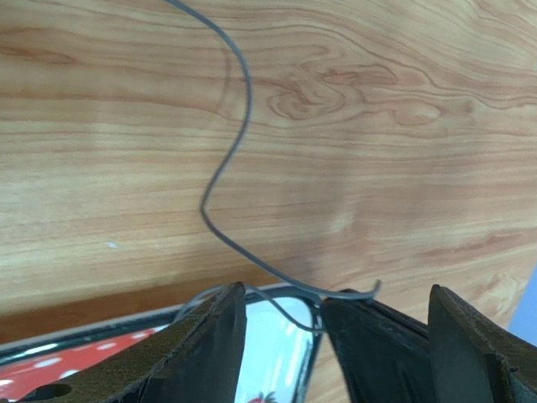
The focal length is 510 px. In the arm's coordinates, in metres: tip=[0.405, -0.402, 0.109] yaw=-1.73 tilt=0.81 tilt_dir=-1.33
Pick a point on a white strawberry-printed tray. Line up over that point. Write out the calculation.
White strawberry-printed tray: at (281, 346)
Going straight down, the gripper lands at: (176, 184)
Error right in the image ≈ 0.043 m
Error up in the image ≈ -0.121 m
Image right, in the arm's axes = (cos(yaw), sin(yaw)) = (cos(-1.73), sin(-1.73)) = (-0.159, -0.987)
Image up, in the arm's axes = (-sin(yaw), cos(yaw)) = (0.987, -0.159)
Move = error right · image right + error up · image up = 0.043 · (-0.159, -0.987) + (-0.121) · (0.987, -0.159) = (-0.126, -0.023) m
Goal = tip + move = (0.405, -0.402) + (-0.126, -0.023) = (0.279, -0.425) m
Distance to move = √((-0.126)² + (-0.023)²) = 0.128 m
Lined up before the move (within 0.02 m)? 0.128 ≥ 0.02, so no
